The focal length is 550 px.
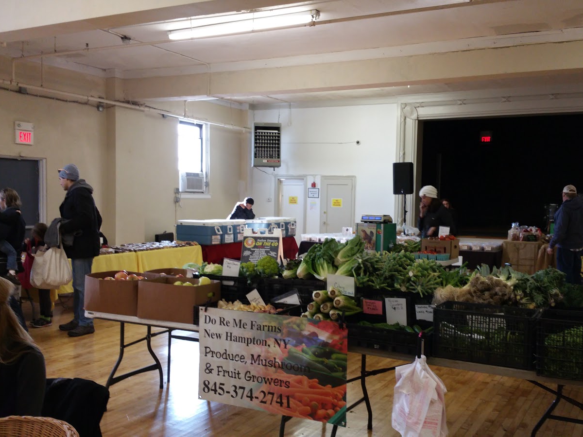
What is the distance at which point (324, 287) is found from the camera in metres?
3.36

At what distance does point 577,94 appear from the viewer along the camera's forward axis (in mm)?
9697

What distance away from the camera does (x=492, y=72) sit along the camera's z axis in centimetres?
709

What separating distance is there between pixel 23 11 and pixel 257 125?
6882 millimetres

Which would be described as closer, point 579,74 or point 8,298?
point 8,298

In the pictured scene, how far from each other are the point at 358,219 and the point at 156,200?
420 centimetres

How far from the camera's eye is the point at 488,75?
7130 mm

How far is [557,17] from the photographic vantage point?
6172mm

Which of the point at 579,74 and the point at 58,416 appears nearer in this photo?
the point at 58,416

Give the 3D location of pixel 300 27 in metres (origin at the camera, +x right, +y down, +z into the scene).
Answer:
(0.11, -2.27, 6.50)

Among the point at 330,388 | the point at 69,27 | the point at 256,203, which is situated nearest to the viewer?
the point at 330,388

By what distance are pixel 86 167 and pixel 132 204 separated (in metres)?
1.06

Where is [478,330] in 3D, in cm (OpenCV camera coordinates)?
(90, 54, 262)

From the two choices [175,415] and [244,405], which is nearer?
[244,405]

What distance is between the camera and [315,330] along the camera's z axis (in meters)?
2.86

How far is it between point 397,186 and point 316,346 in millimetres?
7792

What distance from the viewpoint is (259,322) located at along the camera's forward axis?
3010 mm

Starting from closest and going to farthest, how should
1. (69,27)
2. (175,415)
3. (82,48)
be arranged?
(175,415) → (69,27) → (82,48)

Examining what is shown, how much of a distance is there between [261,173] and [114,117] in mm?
4165

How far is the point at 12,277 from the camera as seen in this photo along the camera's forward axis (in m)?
5.85

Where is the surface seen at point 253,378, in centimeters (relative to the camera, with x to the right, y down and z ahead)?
(-21, 89, 306)

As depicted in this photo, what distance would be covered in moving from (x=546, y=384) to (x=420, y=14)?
4.12 meters

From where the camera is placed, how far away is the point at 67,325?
594 cm
